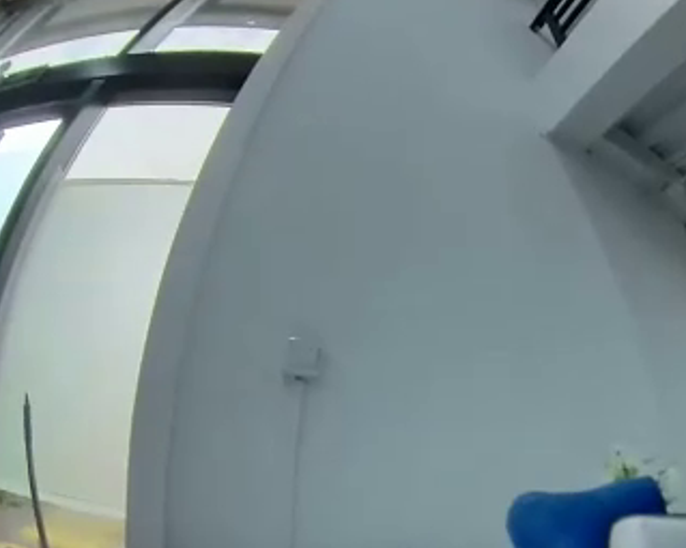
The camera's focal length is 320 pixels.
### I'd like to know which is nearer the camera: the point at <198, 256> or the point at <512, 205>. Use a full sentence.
Out of the point at <198, 256> and the point at <512, 205>, closest to the camera is the point at <198, 256>.

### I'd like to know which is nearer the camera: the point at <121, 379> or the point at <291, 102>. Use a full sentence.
Out of the point at <121, 379> and the point at <291, 102>, closest to the camera is the point at <121, 379>.

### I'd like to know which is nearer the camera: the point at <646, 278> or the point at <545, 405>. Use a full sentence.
Out of the point at <646, 278> and the point at <545, 405>, closest to the camera is the point at <545, 405>.

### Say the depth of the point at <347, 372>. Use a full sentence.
The camera sees the point at <347, 372> at a depth of 72.6 cm.

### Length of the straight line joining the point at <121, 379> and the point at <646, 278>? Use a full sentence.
The direct distance between the point at <121, 379> and the point at <646, 278> works out to 194.2 cm.

